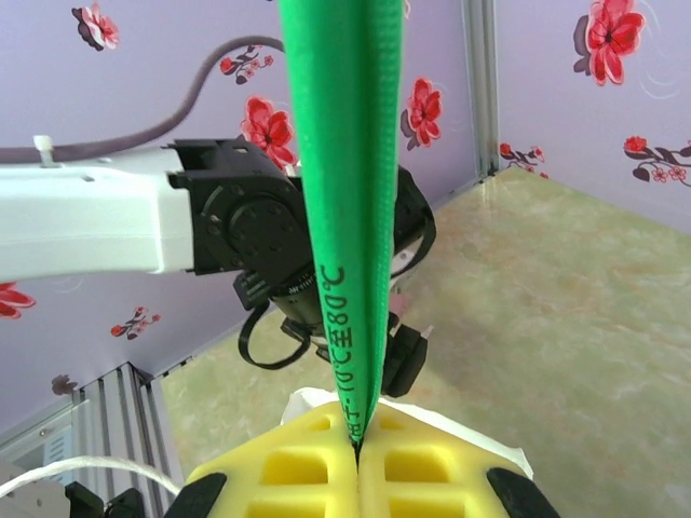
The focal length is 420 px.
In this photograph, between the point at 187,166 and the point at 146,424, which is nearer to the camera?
the point at 187,166

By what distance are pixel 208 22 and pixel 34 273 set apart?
0.41 meters

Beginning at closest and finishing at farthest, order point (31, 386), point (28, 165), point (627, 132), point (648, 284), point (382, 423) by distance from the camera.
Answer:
point (382, 423) → point (28, 165) → point (648, 284) → point (627, 132) → point (31, 386)

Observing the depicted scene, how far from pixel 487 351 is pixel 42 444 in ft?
2.03

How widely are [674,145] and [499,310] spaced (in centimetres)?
29.6

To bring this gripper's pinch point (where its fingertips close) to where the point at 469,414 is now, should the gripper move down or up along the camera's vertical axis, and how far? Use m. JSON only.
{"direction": "down", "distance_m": 0.134}

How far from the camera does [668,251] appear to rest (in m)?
0.55

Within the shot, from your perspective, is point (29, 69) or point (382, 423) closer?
point (382, 423)

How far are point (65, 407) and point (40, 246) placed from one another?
55.4 centimetres

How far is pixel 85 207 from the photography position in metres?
0.20

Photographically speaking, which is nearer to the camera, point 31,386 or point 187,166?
point 187,166

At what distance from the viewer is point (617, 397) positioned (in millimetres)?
430

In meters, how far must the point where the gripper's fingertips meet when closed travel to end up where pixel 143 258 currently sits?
0.17

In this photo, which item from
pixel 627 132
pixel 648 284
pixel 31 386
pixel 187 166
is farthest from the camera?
pixel 31 386

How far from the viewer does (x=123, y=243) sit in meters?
0.21

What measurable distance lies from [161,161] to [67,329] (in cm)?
50.4

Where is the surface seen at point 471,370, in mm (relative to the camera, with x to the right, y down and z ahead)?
(145, 131, 497)

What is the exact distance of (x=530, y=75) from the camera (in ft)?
2.12

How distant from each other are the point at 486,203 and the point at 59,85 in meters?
0.62

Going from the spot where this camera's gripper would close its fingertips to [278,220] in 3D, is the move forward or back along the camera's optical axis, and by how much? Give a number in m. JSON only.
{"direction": "forward", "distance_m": 0.139}

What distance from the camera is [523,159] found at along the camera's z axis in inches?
29.63

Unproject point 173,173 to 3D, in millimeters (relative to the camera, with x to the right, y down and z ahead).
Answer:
(-88, -44, 211)

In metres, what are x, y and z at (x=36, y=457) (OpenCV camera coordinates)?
(-0.428, 0.270, 0.571)

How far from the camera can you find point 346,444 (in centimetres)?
7.2

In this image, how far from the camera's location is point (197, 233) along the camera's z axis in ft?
0.73

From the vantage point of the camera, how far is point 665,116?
50.9cm

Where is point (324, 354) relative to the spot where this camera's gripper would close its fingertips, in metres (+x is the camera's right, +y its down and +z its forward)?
(-0.023, 0.046, 0.276)
